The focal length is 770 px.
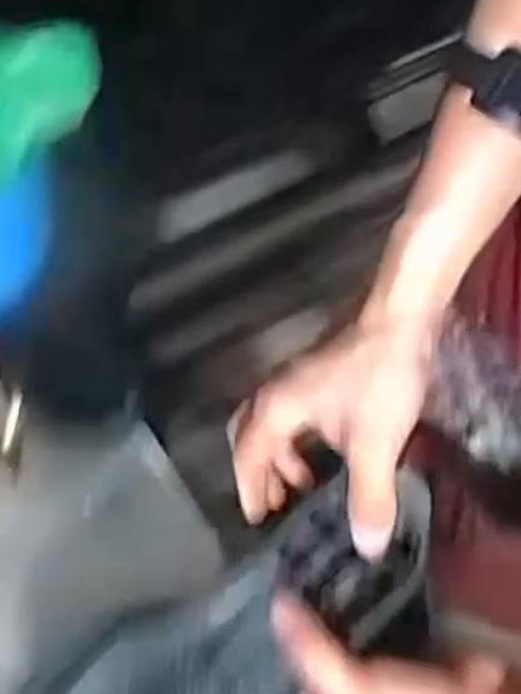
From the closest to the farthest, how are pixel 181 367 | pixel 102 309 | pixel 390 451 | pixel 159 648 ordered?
1. pixel 390 451
2. pixel 159 648
3. pixel 102 309
4. pixel 181 367

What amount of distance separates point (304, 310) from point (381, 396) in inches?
43.01

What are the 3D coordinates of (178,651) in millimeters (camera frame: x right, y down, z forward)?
(-53, 182, 500)

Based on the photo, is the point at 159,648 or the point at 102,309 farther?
the point at 102,309

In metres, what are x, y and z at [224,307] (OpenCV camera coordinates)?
(-0.069, -0.080, 1.429)

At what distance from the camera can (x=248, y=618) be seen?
49.5cm

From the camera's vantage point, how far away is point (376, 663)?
46.7cm

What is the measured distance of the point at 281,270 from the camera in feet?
4.708

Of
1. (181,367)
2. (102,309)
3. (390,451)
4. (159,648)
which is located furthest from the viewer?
(181,367)

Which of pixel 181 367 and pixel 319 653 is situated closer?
pixel 319 653

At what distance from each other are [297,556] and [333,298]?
1.048 metres

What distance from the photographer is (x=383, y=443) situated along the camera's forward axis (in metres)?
0.433

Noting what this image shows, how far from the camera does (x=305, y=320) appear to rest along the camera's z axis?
1.524 meters

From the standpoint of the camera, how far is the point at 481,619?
3.531 feet

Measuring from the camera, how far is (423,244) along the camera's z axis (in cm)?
41.2

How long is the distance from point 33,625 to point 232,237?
2.629 feet

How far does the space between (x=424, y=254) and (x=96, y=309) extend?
0.958 metres

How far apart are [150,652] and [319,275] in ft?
3.441

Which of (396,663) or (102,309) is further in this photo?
(102,309)

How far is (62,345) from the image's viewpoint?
1.297 m

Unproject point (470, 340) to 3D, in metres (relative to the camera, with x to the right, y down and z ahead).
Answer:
(0.168, -0.010, 0.659)

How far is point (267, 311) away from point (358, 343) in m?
1.059

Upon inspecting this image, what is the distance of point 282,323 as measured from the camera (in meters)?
1.511
